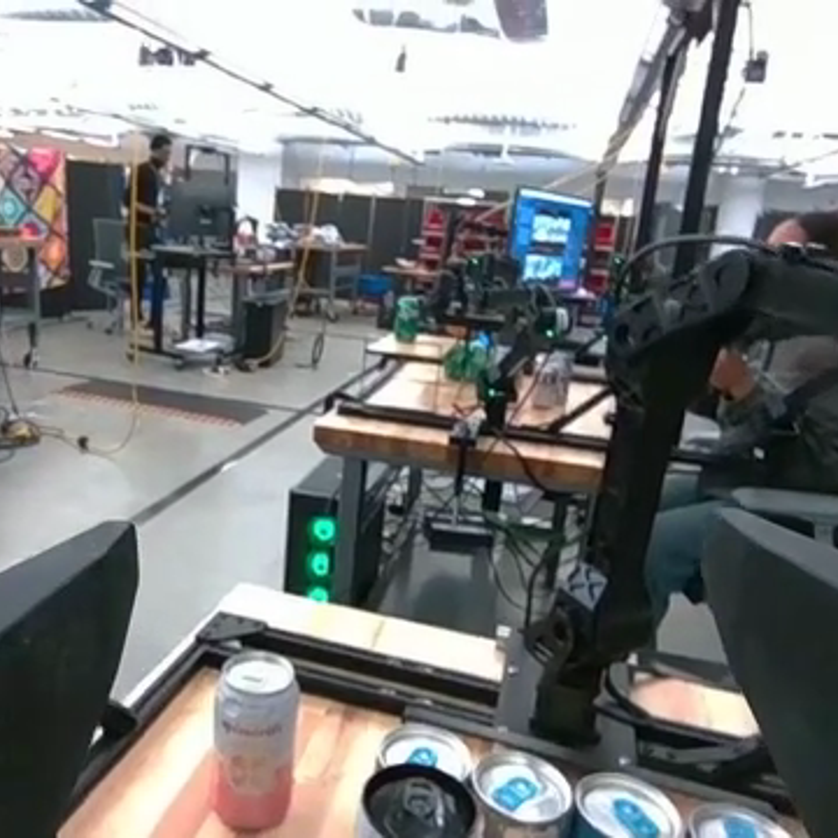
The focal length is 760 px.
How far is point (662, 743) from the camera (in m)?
0.70
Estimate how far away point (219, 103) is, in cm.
556.7
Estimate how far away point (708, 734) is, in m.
0.71
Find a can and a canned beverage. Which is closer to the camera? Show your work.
Can: at (524, 799), depth ≈ 38.8 cm
Canned beverage: at (254, 720), depth ≈ 55.4 cm
Comparison: 38.8 < 55.4
Closer to the camera: can
